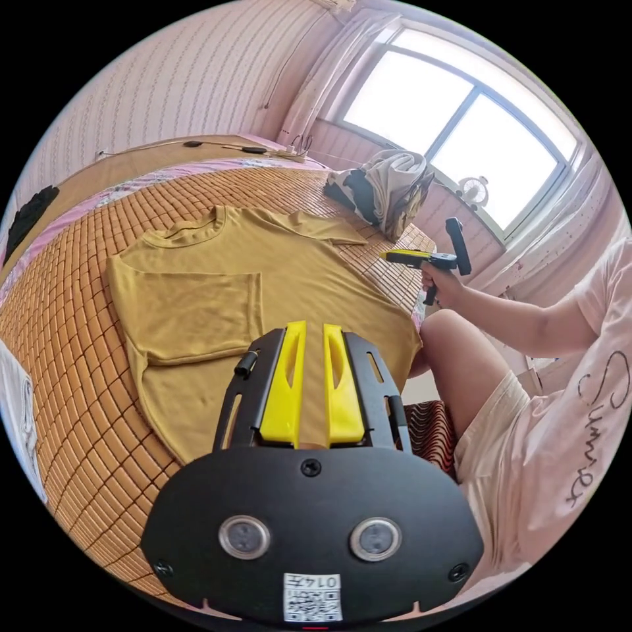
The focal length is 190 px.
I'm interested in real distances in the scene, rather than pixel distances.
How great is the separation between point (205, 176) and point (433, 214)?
1.881 metres

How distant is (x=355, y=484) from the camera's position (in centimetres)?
4.0

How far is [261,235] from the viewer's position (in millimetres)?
423

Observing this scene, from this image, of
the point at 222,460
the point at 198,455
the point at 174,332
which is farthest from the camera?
the point at 174,332

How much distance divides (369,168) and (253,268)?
65.9 centimetres

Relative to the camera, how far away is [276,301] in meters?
0.325

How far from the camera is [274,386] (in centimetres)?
7.8

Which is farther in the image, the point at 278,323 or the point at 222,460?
the point at 278,323

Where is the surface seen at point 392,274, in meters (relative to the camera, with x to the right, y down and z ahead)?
(0.241, -0.156, 0.564)

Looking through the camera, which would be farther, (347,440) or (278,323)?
(278,323)

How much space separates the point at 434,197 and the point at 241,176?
1.717m

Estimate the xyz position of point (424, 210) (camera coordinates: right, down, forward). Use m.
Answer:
(1.043, -1.104, 1.455)

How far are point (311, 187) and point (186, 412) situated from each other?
95.3 centimetres

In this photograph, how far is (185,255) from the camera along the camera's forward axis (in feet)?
0.995

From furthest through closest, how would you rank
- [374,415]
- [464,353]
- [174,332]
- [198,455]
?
1. [464,353]
2. [174,332]
3. [198,455]
4. [374,415]

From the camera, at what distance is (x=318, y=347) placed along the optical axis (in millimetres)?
308

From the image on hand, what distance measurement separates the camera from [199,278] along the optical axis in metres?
0.291

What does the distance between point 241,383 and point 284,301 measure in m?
0.263

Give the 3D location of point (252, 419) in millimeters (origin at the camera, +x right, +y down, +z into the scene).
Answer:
(-26, 38, 63)

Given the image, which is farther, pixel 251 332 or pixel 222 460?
pixel 251 332

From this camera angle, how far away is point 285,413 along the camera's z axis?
6.7 cm

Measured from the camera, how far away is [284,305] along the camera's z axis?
32.7 centimetres

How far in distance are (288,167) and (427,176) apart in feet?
2.498
